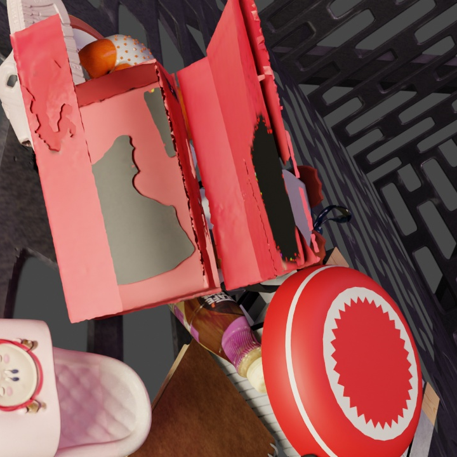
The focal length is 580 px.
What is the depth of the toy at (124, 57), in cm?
77.3
